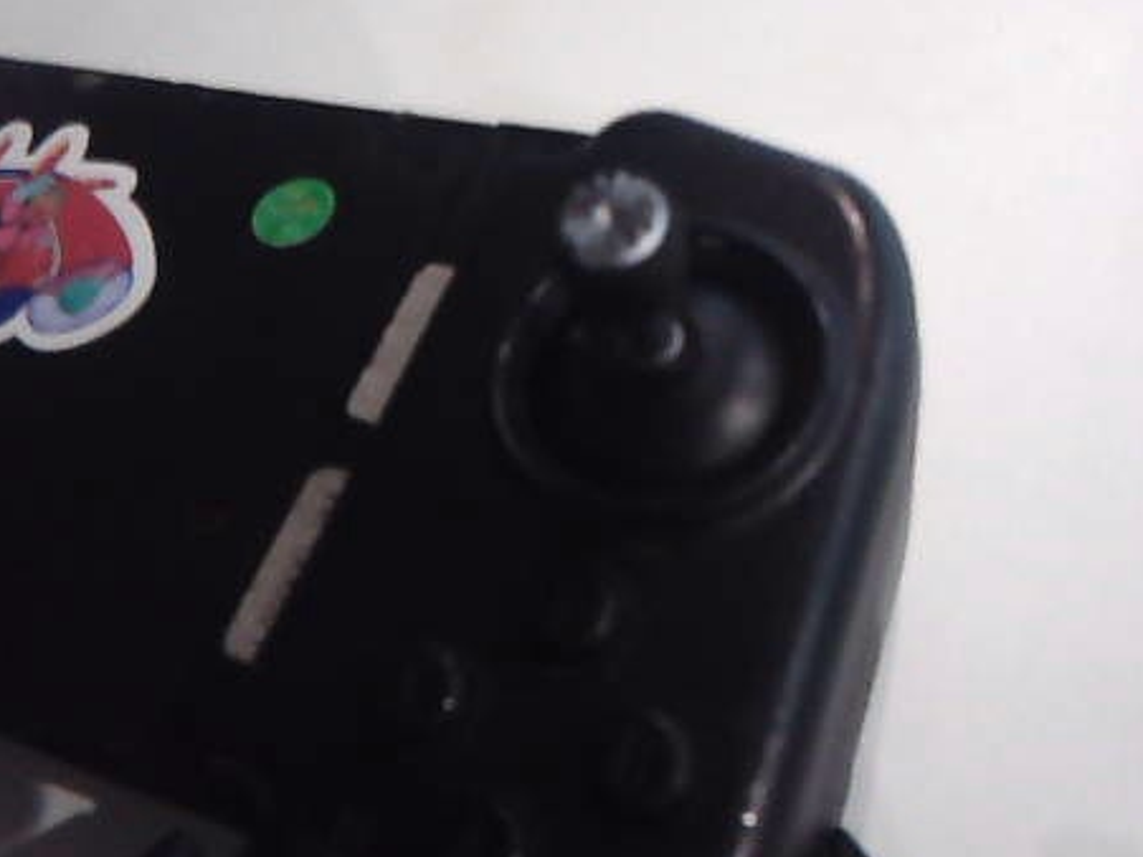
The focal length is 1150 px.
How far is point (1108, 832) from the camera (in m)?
0.106
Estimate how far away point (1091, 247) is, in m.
0.136
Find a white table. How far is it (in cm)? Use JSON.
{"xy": [1111, 168], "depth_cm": 14.1}
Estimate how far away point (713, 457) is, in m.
0.089
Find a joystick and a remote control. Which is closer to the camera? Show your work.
Joystick: at (617, 226), depth ≈ 8.2 cm
Remote control: at (297, 551), depth ≈ 10.5 cm
Compare the depths: 8.2 < 10.5
Answer: joystick
